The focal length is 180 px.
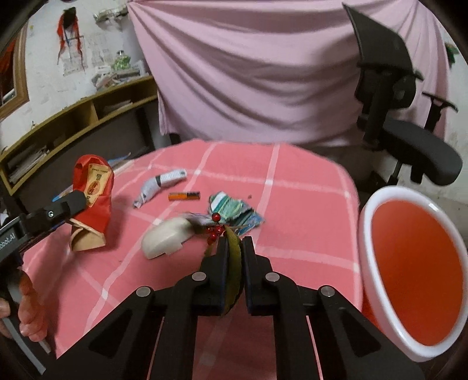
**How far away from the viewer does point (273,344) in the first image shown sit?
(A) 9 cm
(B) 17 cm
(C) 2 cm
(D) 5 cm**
A

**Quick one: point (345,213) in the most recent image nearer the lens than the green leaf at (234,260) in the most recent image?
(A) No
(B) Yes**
A

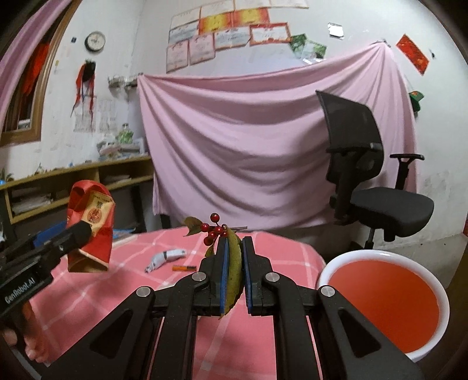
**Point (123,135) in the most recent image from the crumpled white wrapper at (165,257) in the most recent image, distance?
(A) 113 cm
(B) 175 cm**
A

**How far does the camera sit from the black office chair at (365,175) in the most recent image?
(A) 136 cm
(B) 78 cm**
B

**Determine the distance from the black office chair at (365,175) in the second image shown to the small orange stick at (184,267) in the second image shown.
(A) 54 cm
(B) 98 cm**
B

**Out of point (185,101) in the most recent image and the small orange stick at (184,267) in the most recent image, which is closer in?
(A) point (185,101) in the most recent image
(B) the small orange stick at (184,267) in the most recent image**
B

